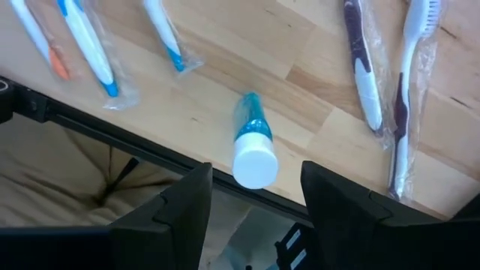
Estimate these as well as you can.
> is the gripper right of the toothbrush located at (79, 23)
yes
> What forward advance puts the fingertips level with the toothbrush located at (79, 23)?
Ignoring sideways offset, the toothbrush located at (79, 23) is ahead of the fingertips along the approach axis by 8.6 centimeters.
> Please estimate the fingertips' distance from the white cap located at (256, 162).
The distance from the fingertips to the white cap located at (256, 162) is 0.6 centimeters.
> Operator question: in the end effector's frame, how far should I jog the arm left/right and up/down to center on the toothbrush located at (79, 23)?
In the end effector's frame, pointing the fingers straight at the toothbrush located at (79, 23) calls for a shift of 12.1 centimeters left and 6.8 centimeters up.
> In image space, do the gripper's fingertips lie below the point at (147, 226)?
No.
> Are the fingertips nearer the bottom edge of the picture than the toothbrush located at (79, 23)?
Yes.
